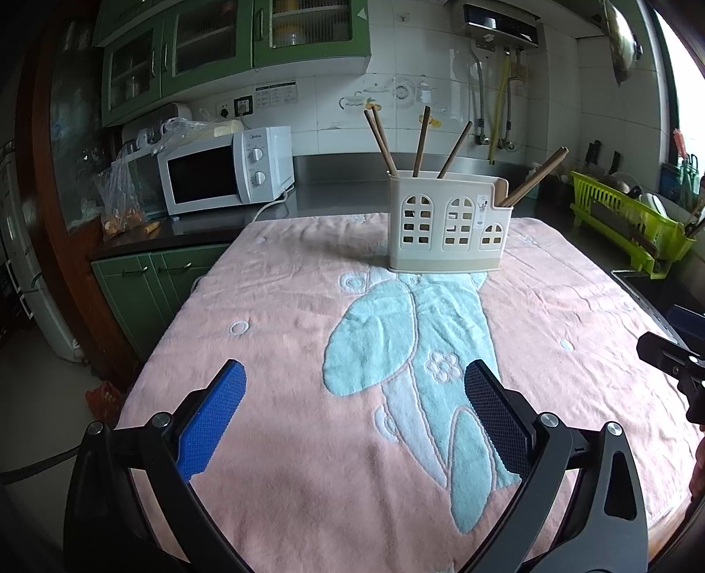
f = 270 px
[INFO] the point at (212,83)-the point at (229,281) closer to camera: the point at (229,281)
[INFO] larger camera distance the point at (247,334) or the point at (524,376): the point at (247,334)
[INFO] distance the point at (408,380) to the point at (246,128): 1135 millimetres
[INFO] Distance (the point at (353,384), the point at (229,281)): 268 millimetres
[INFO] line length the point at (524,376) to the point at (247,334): 307 millimetres
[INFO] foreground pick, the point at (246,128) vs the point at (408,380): the point at (408,380)
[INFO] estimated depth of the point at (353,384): 239 millimetres
